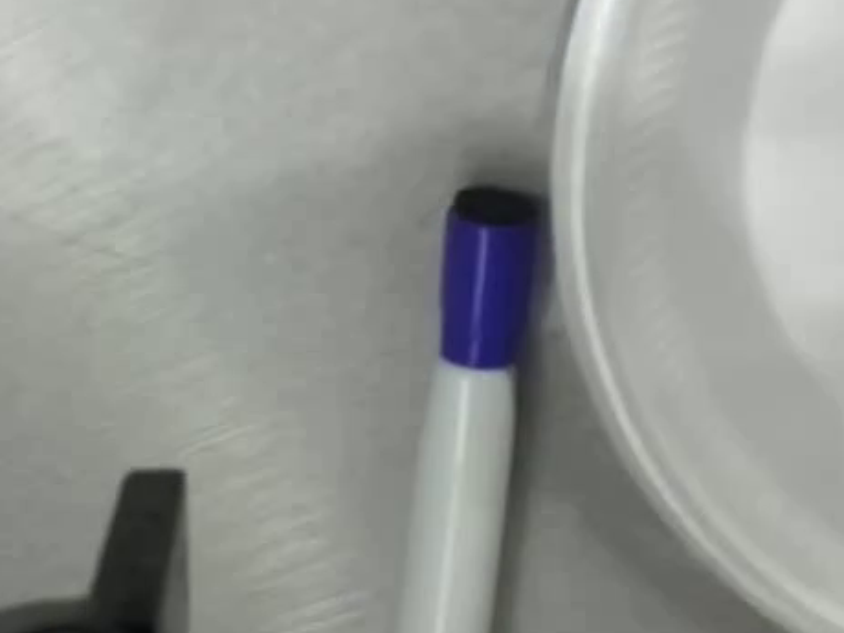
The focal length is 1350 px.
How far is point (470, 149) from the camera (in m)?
0.260
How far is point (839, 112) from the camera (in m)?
0.245
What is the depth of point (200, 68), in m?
0.261
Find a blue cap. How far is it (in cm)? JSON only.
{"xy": [488, 290], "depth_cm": 25.3}
